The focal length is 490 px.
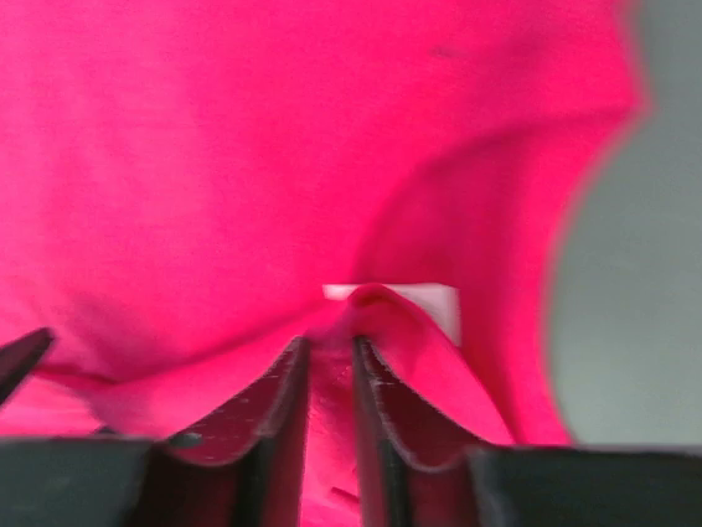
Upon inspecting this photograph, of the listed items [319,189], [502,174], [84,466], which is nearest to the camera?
[84,466]

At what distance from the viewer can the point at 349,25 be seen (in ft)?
0.450

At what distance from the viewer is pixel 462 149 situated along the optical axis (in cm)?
13.9

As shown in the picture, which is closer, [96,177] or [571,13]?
[571,13]

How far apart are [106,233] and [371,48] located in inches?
5.63

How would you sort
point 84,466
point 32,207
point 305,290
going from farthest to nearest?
point 32,207, point 305,290, point 84,466

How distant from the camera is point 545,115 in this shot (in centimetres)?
12.7

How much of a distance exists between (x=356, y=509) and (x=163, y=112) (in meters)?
0.184

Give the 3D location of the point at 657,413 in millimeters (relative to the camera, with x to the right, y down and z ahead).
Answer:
(98, 48, 153)

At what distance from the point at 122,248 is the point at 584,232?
18.2 centimetres

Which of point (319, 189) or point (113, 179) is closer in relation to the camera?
point (319, 189)

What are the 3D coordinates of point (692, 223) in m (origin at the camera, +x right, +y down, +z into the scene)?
(0.090, -0.010, 0.128)

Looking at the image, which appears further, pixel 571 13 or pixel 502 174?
pixel 502 174

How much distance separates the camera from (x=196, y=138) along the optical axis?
17.3cm

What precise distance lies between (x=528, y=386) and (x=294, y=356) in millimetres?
88

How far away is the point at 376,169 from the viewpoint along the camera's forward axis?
0.497 ft

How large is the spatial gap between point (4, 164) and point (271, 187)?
0.140 meters

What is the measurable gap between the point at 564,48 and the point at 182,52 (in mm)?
116

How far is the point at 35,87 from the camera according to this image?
0.628ft

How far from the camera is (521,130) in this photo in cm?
13.1

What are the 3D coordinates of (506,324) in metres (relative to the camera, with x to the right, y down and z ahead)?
(0.050, 0.020, 0.158)

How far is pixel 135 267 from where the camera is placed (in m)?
0.213

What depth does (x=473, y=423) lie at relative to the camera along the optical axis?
0.171 m
